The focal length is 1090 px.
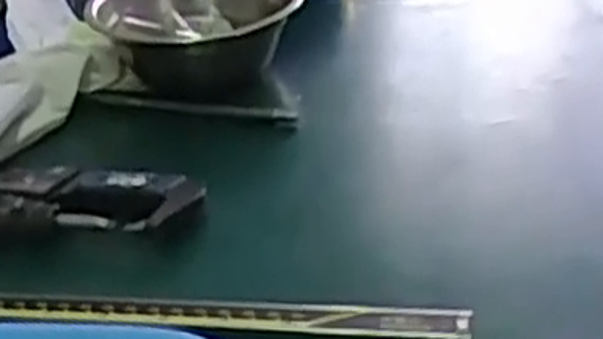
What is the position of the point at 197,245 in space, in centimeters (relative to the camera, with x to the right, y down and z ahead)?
(-4.8, 3.5, 50.0)

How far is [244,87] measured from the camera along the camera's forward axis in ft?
2.001

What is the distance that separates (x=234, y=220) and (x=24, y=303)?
0.367 ft

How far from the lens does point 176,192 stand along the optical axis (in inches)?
20.07

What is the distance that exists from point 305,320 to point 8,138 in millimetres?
243

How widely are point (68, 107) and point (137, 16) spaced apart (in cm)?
7.0

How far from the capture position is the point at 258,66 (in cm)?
63.8

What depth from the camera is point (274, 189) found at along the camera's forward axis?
0.538m

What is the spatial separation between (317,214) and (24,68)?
207 mm

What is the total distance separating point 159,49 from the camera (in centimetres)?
58.7

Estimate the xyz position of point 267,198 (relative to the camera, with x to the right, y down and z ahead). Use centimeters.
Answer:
(-1.6, 1.4, 53.0)

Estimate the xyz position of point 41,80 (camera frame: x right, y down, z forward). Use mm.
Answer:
(-143, -49, 591)

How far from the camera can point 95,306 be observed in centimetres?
43.5

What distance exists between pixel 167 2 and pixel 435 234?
0.221 metres

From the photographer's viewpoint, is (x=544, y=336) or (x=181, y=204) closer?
(x=544, y=336)

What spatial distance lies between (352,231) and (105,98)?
191 mm

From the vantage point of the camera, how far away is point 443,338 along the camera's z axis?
0.412m

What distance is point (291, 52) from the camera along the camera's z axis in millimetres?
651

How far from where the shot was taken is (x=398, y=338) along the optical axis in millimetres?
414
